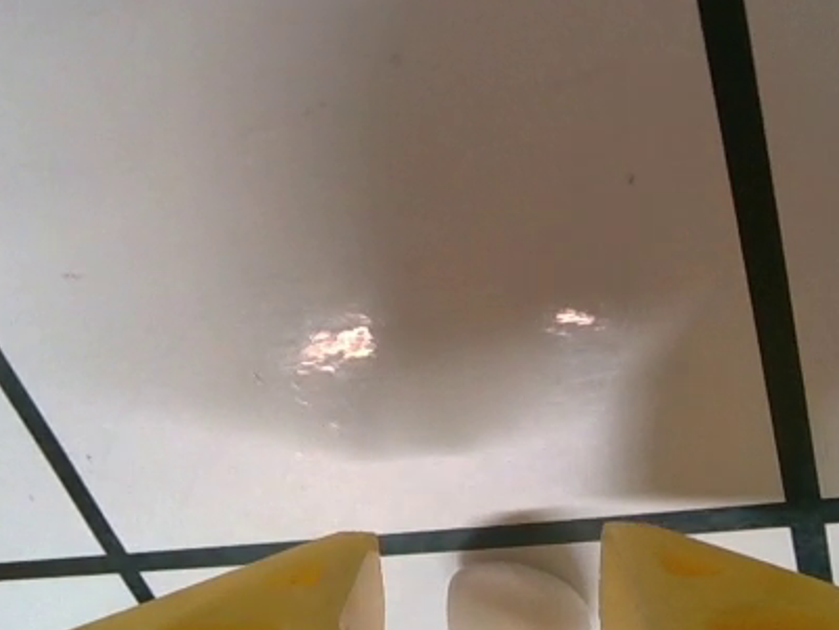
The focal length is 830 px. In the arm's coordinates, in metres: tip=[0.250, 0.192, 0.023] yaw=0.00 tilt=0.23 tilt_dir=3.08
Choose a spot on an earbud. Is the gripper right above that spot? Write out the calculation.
Earbud: pixel (513, 626)
Going straight down, the gripper lands at: (510, 494)
Offset right in the image ≈ 0.002 m
Offset up in the image ≈ -0.012 m
Image right, in the arm's axes = (cos(yaw), sin(yaw)) = (cos(0.00), sin(0.00)) = (1.000, 0.000)
Image up, in the arm's axes = (-sin(yaw), cos(yaw)) = (0.000, 1.000)
Move = offset right × image right + offset up × image up = 0.002 × (1.000, 0.000) + (-0.012) × (0.000, 1.000) = (0.002, -0.012) m
Goal = tip + move = (0.250, 0.192) + (0.002, -0.012) = (0.252, 0.180) m
Length of the move = √(0.002² + (-0.012)²) = 0.012 m
Lined up (within 0.02 m)? 0.012 < 0.02, so yes
